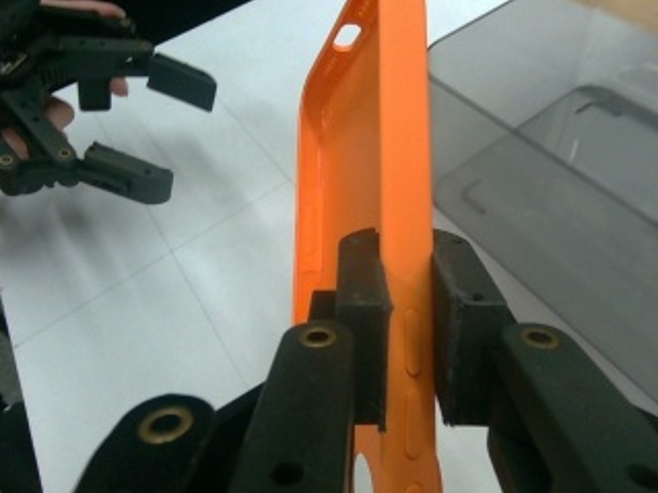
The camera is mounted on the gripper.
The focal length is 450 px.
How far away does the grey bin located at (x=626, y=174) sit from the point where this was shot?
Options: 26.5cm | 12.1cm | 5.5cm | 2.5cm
26.5cm
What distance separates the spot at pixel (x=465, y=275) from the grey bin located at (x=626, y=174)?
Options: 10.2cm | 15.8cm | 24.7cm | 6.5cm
24.7cm
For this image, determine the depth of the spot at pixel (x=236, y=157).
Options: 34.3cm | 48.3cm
34.3cm
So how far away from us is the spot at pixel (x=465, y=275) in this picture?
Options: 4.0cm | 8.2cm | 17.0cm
8.2cm
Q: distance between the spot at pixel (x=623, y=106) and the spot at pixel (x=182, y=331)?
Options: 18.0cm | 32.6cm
32.6cm
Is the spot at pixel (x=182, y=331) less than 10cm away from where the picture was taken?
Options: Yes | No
No
